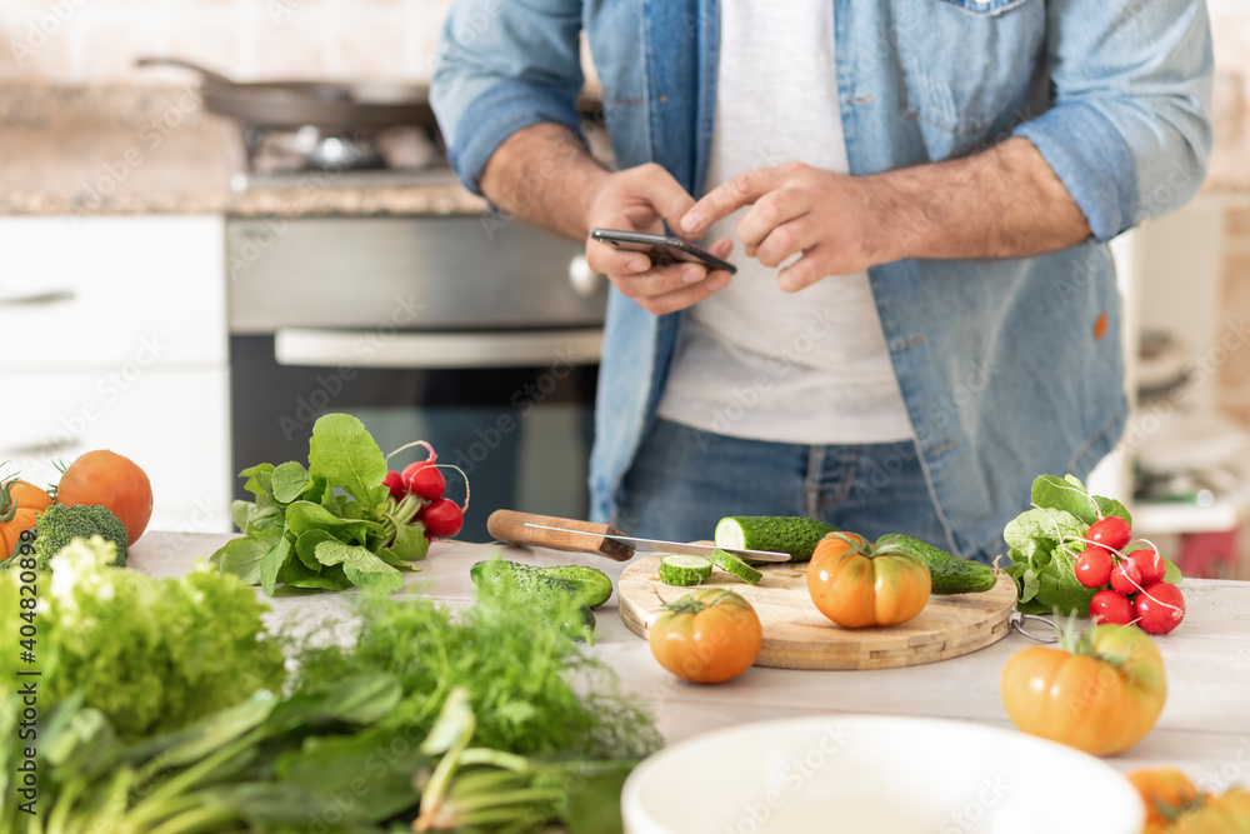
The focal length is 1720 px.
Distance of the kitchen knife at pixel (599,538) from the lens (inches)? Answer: Around 53.5in.
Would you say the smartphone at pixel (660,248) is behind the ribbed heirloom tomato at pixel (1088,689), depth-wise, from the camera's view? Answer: Yep.
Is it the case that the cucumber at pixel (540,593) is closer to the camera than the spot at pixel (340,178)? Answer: Yep.
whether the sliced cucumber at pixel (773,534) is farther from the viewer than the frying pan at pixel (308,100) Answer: Nope.
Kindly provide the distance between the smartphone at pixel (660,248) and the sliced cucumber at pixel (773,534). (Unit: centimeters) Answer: Around 29.3cm.
